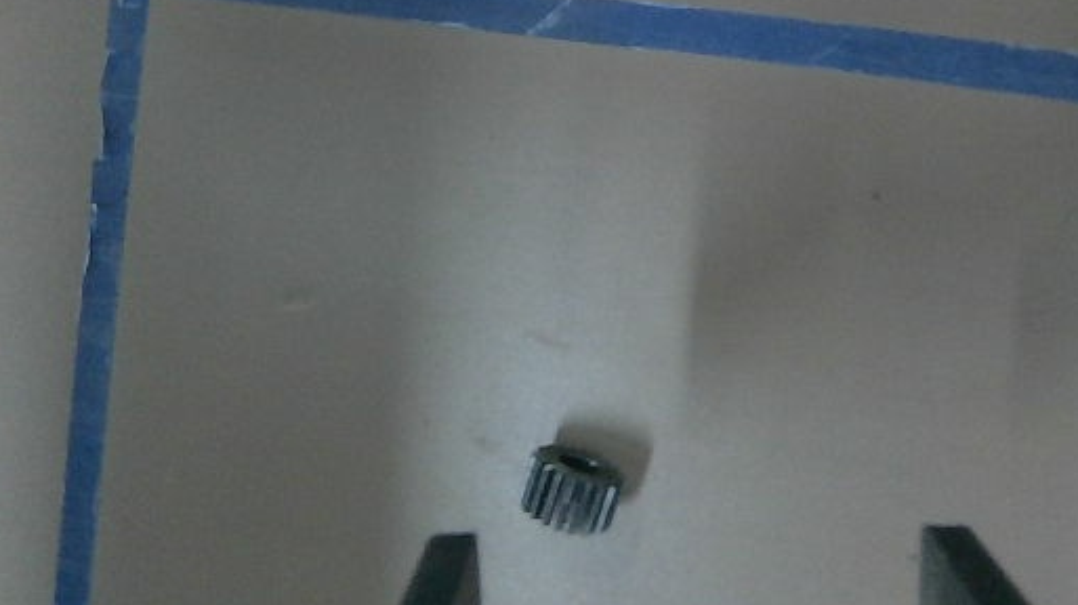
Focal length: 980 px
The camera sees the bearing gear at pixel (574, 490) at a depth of twenty-two centimetres.
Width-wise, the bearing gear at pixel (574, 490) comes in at two centimetres.
